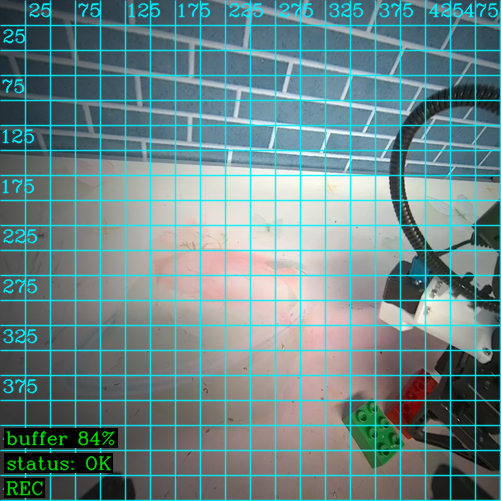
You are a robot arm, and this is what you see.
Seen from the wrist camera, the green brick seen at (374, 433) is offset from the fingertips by 3.3 inches to the right.
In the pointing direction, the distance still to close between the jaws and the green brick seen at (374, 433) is 5.6 inches.
